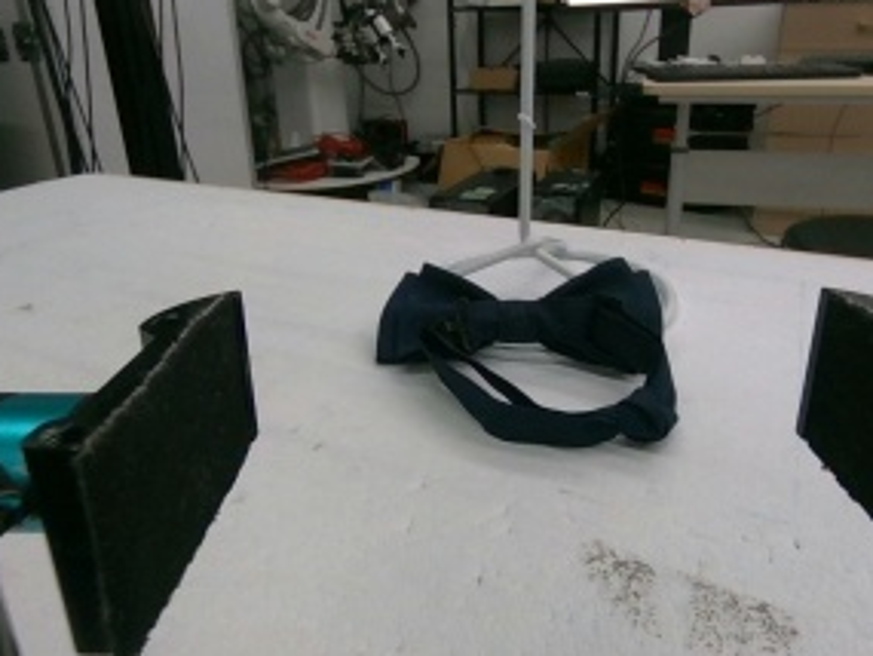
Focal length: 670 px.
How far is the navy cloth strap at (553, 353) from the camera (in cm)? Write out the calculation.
True span: about 11.5 cm
Endpoints: (378, 359), (663, 350)
Span in the image = sqrt((663 - 378)^2 + (359 - 350)^2) = 285 px
Distance = focal length * true span / span in the image = 670 * 11.5 / 285 = 27.0 cm
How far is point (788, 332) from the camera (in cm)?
29.7
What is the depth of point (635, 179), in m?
2.784
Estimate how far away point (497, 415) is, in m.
0.227
